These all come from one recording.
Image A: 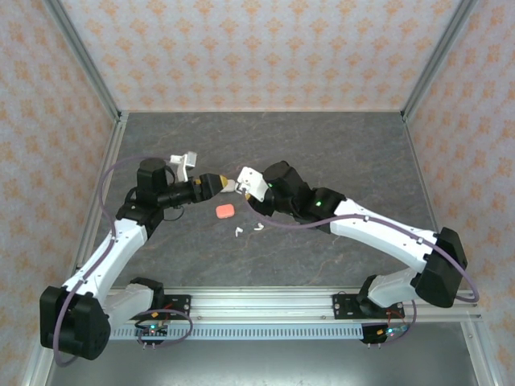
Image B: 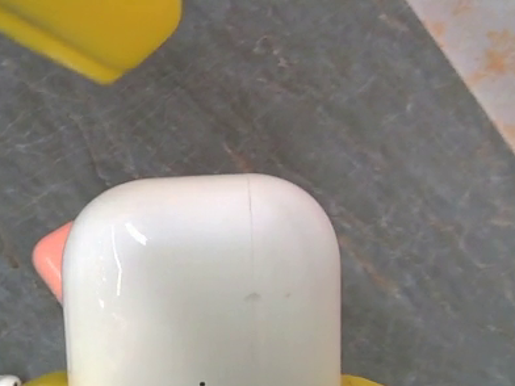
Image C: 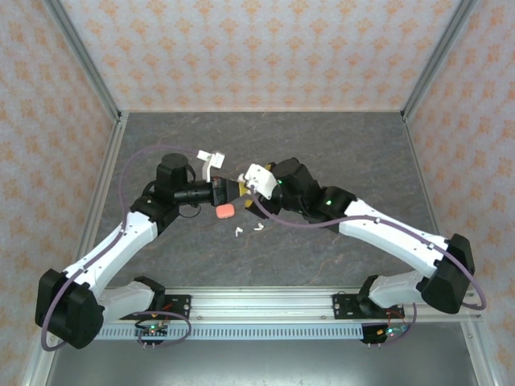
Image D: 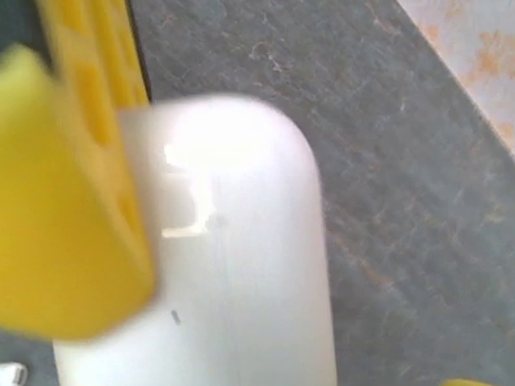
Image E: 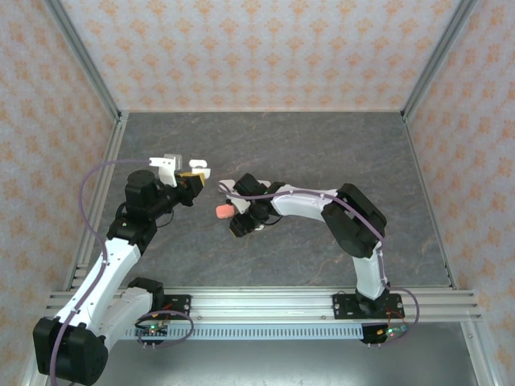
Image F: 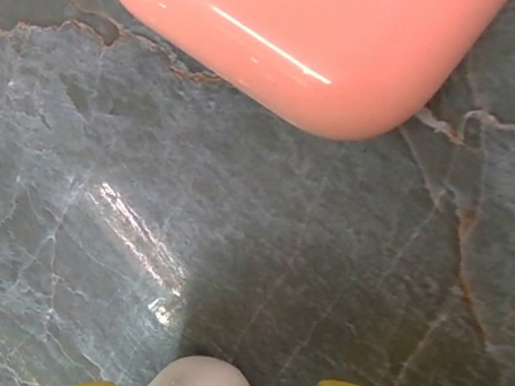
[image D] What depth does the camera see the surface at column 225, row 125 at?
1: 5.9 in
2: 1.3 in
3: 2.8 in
3
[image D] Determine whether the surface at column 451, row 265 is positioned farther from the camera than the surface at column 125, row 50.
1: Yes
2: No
1
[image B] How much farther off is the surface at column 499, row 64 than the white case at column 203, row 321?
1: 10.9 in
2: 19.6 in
2
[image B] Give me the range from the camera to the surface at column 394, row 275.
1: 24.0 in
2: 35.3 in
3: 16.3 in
3
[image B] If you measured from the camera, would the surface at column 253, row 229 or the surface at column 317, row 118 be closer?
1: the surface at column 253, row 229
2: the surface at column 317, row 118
1
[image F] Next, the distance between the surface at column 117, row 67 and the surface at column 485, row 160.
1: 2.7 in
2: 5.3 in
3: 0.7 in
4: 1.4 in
1
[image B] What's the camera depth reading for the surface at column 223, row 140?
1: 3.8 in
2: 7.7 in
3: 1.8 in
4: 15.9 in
4
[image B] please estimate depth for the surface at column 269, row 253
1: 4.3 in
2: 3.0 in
2
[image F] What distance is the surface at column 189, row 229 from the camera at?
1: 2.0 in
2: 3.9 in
2
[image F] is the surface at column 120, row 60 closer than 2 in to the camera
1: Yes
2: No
2
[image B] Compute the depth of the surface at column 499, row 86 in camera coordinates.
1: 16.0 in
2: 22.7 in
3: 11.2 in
2
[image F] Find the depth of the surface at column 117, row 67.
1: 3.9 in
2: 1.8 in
1
